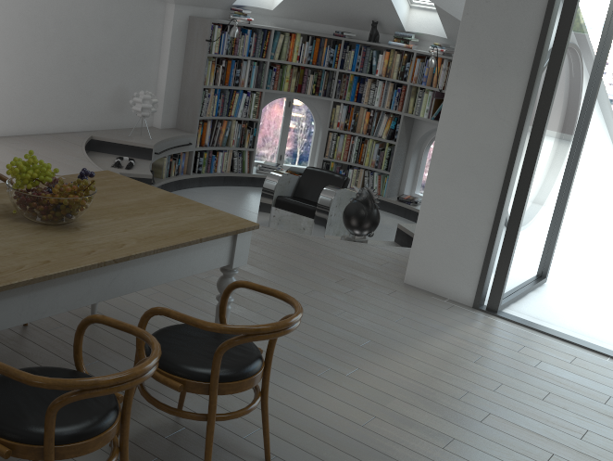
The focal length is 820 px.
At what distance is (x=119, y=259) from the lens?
306 cm

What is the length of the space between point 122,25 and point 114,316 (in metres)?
5.50

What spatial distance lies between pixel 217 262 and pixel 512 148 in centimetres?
246

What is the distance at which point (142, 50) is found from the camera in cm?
947

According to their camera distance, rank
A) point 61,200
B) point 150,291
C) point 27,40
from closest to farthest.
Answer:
point 61,200 < point 150,291 < point 27,40

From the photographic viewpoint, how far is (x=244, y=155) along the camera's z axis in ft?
34.9

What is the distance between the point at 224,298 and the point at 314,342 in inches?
51.6

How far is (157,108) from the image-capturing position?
9.90m

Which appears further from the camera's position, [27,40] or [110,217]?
[27,40]

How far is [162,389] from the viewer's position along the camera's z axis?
3.78 metres

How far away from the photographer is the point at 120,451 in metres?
2.70

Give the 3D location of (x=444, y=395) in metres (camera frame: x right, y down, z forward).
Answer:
(0.70, 0.84, 4.26)

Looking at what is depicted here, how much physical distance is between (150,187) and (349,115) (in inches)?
270

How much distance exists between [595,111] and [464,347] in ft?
12.0

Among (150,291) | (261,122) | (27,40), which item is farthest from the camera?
(261,122)

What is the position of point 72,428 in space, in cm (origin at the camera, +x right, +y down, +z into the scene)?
(-71, 60, 245)

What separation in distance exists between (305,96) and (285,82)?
1.01 ft

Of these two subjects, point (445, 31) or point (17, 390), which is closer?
point (17, 390)

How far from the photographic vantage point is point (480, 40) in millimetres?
5341

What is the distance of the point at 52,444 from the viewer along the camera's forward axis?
2369 millimetres

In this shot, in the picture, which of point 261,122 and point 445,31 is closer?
point 445,31

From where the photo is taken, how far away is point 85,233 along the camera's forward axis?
3.25 m

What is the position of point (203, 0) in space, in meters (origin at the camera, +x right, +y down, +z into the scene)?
(-1.23, -2.72, 9.71)
